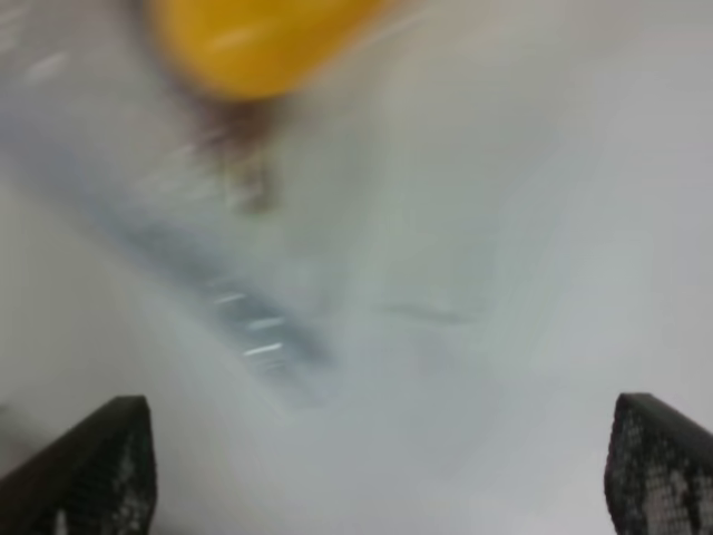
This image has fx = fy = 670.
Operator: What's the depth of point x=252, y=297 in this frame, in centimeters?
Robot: The depth is 35.6 centimeters.
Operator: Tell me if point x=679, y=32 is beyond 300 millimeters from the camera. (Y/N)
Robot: N
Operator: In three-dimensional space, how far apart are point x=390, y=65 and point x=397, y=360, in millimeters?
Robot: Roughly 129 millimeters in a straight line.
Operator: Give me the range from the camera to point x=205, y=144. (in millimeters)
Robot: Estimated at 340 millimeters.
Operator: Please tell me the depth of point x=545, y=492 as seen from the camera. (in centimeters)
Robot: Depth: 27.9 centimeters.
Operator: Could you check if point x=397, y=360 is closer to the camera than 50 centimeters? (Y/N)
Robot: Y
